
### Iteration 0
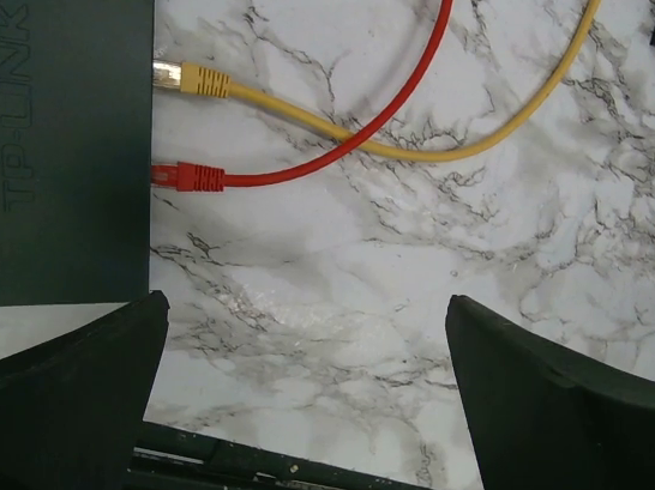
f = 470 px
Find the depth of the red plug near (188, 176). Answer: 21.5cm
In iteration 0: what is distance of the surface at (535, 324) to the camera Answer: 34.6cm
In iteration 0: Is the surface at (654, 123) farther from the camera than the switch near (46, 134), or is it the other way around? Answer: the surface at (654, 123)

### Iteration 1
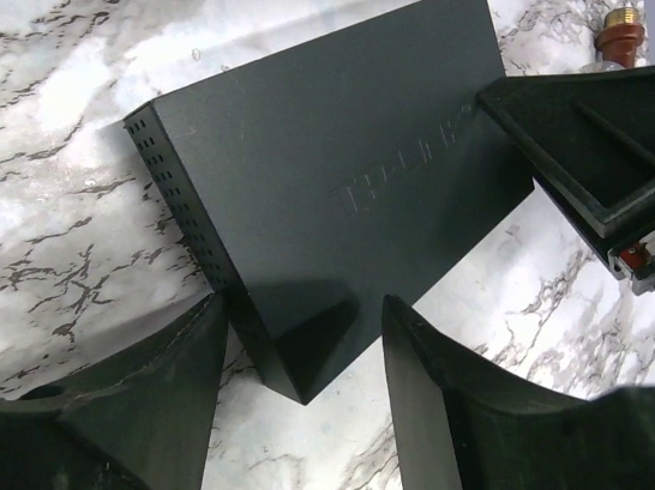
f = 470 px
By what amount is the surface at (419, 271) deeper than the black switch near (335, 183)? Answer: 2.7cm
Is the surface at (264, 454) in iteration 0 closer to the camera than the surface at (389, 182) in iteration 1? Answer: no
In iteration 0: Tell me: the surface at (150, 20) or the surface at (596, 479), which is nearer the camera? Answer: the surface at (596, 479)
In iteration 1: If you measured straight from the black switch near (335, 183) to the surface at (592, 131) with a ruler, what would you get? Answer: 9.6cm
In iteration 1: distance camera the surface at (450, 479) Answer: 7.2cm
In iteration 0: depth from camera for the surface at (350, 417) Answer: 30.3cm
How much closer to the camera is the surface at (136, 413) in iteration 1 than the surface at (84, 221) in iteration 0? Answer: 11.8cm
